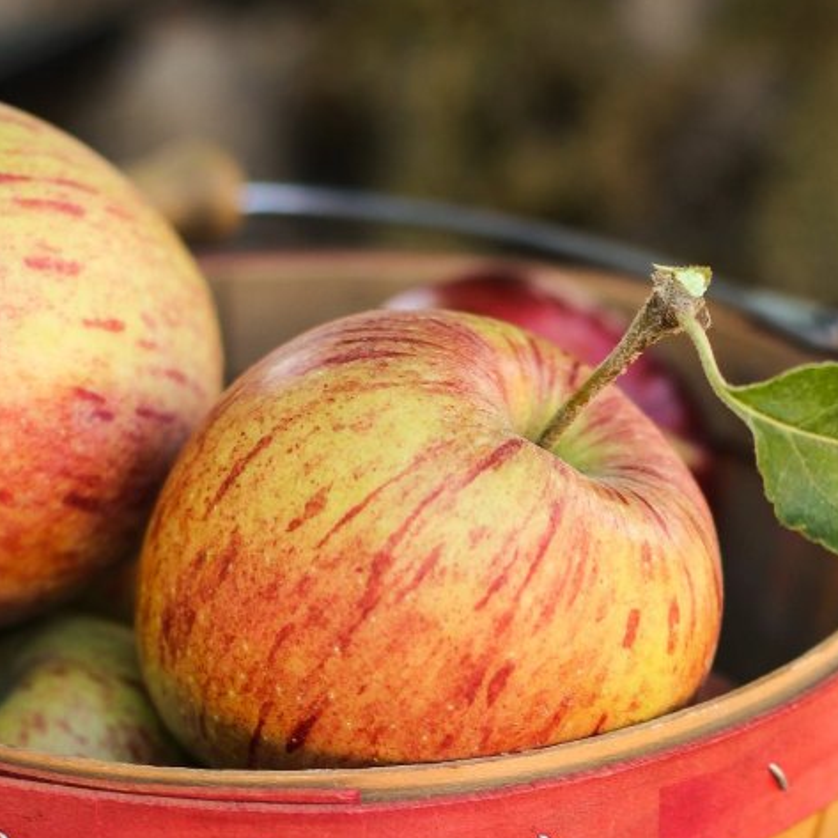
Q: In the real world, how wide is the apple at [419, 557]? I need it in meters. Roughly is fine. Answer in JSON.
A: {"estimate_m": 0.08}
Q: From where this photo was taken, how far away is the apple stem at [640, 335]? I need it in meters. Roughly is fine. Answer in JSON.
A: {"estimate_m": 0.38}
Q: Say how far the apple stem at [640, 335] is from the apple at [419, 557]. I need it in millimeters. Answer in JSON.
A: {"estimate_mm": 43}
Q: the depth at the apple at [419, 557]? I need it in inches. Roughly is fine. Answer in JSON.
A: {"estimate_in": 15}
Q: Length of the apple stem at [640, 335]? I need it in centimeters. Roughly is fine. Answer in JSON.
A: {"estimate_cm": 3}
